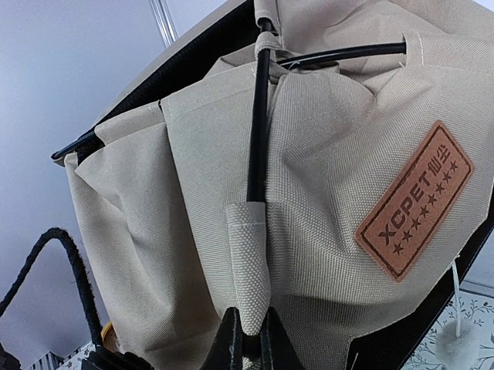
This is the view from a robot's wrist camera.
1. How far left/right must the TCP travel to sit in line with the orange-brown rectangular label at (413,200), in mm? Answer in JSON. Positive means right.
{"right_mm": 74}
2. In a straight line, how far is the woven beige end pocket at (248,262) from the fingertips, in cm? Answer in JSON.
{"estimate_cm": 2.7}
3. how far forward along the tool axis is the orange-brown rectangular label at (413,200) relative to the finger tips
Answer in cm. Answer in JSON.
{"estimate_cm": 2.8}
